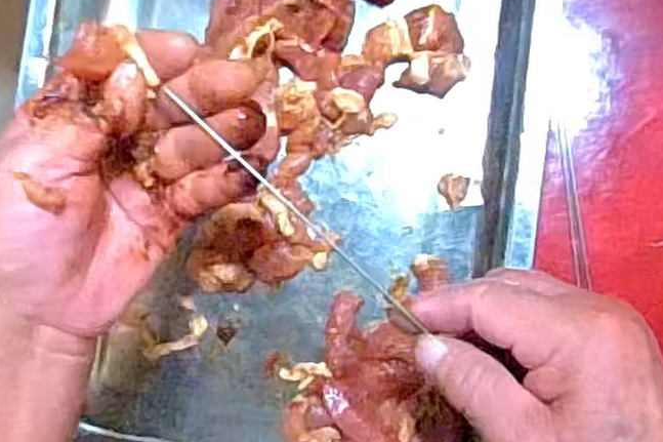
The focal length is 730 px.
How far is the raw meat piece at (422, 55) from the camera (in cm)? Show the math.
Endpoints: (361, 52), (463, 52)
Actual size ≈ 5.2 cm
Apparent size = 463 − 361 = 102 px
Depth = focal length × actual size ÷ apparent size = 730 × 5.2 ÷ 102 = 37.2 cm
